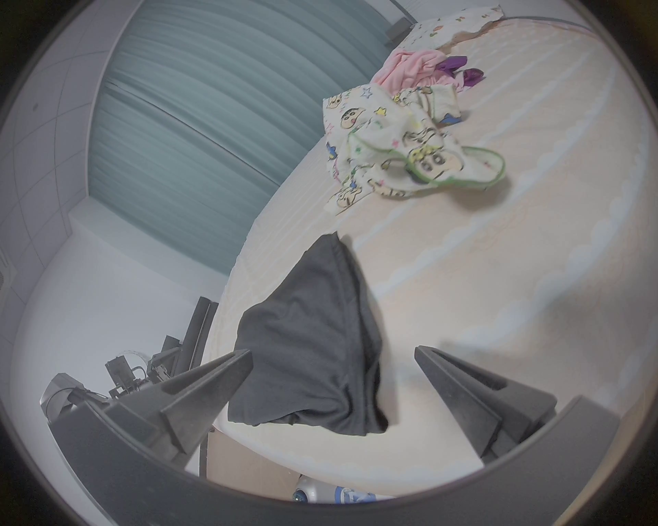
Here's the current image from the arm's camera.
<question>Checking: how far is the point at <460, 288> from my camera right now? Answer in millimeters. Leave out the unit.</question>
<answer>108</answer>
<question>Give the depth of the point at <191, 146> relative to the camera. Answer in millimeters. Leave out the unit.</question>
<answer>1186</answer>
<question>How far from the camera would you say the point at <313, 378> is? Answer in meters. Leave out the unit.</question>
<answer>0.151</answer>
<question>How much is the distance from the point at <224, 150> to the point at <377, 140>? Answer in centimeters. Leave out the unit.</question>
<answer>175.0</answer>
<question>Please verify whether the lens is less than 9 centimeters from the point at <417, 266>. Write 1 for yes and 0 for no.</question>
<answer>0</answer>
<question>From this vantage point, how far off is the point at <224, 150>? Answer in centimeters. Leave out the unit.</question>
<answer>128.0</answer>
